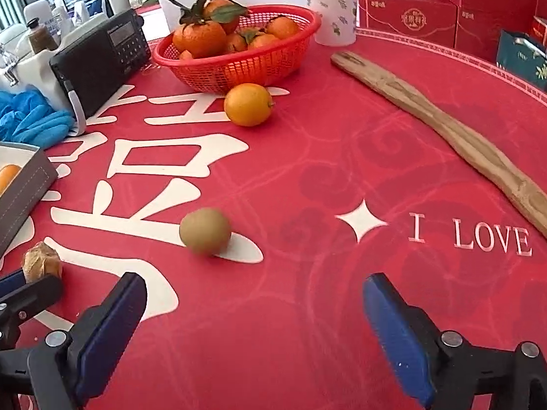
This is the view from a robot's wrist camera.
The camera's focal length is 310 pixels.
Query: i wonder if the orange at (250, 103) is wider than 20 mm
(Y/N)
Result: Y
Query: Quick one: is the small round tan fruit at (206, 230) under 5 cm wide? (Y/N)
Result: Y
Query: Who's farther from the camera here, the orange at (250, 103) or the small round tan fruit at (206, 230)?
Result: the orange
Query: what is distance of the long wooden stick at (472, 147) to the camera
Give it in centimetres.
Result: 16.7 cm
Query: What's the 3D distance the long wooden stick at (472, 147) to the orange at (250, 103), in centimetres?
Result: 16.2 cm
